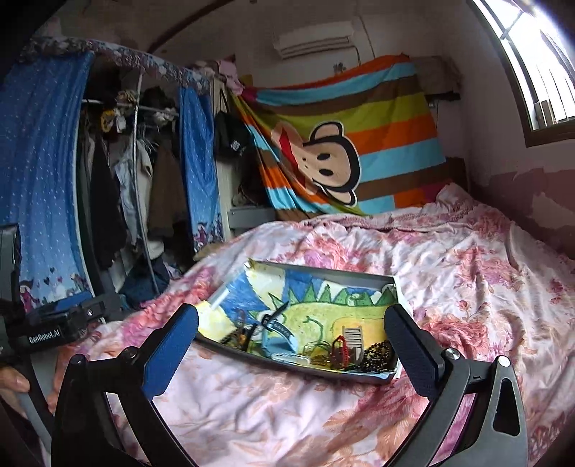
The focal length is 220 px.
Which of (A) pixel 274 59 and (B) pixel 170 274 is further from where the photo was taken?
(A) pixel 274 59

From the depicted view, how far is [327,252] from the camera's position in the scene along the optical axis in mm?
690

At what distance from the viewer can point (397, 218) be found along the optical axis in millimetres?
1280

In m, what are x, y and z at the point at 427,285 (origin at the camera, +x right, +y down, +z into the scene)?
(0.357, 0.112, 0.483)

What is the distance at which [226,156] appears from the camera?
1434mm

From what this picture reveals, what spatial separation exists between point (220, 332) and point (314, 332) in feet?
0.559

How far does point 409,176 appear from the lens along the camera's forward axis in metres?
1.439

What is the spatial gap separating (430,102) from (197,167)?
6.285ft

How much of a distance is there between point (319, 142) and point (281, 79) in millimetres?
957

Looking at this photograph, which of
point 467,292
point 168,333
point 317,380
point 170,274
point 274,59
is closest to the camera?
point 168,333

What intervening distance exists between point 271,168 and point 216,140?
0.419m

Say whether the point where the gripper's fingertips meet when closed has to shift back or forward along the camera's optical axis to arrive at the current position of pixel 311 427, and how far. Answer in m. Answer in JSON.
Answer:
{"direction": "forward", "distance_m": 0.075}

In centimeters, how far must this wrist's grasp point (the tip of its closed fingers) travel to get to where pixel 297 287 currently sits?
36.1

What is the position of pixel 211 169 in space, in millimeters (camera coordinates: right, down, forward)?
(-474, -448, 1243)

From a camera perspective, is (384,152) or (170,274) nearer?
(170,274)

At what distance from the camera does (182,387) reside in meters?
0.247

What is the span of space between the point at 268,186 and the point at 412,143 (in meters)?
1.157

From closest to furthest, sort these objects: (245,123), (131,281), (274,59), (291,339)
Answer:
(291,339) → (131,281) → (245,123) → (274,59)

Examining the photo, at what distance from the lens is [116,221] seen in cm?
78.3

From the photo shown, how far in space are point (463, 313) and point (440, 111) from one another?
1.857m

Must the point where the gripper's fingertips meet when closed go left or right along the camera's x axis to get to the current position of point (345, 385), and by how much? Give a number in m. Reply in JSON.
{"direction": "right", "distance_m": 0.081}

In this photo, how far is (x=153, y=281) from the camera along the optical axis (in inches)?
39.37

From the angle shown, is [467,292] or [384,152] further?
[384,152]

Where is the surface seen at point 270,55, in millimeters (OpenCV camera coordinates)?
(-206, -2029, 1756)

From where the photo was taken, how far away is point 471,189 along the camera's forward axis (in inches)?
51.98

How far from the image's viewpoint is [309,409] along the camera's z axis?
0.231 m

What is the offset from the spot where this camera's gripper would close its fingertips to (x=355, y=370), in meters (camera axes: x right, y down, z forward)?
(0.090, 0.138, 0.127)
